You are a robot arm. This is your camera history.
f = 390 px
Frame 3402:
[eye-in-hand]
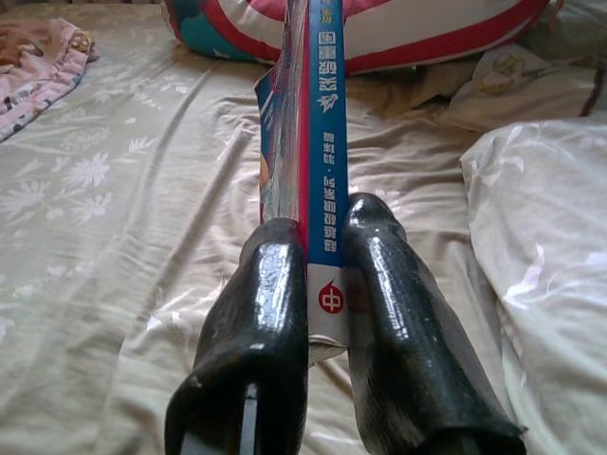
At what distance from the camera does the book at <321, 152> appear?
0.092 m
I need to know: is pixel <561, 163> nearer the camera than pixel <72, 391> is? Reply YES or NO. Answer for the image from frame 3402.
NO
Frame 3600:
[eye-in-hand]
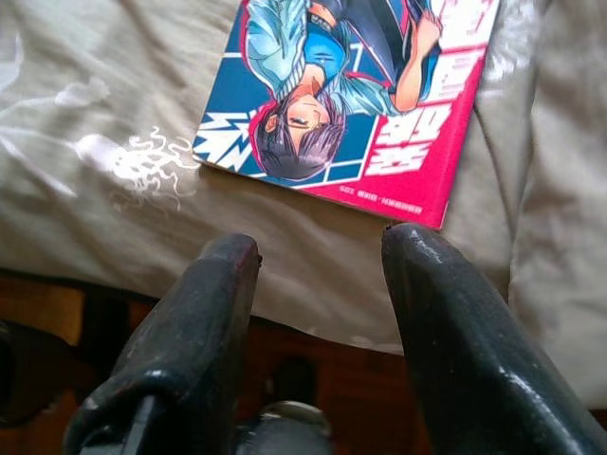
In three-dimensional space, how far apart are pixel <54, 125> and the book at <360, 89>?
0.185 m
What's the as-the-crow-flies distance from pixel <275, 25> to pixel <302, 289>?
0.163 m
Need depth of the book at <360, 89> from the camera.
0.219 m
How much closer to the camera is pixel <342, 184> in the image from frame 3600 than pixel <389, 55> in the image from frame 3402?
0.506 m
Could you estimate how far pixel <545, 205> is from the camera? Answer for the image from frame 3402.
0.413 m
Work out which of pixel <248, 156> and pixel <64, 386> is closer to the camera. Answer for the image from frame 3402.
pixel <64, 386>
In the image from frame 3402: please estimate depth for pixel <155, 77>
0.924 m
